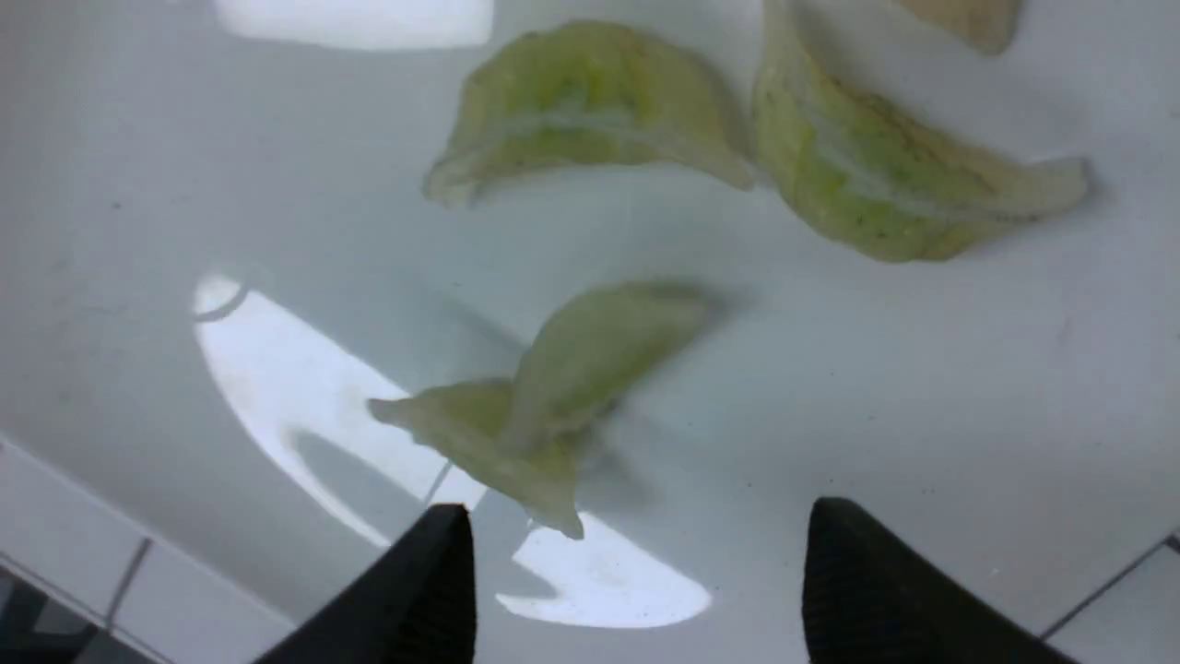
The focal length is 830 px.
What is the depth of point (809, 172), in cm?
15.1
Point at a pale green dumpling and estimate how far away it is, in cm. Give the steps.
Pixel: (587, 95)
Opposite edges: (459, 116), (725, 101)
Size in the image = √((725 − 459)² + (116 − 101)²) = 266 px
Real size ≈ 5.1 cm
Distance = focal length × real size ÷ size in the image = 830 × 5.1 ÷ 266 = 15.9 cm
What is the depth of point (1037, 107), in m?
0.146
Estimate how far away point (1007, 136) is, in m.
0.148
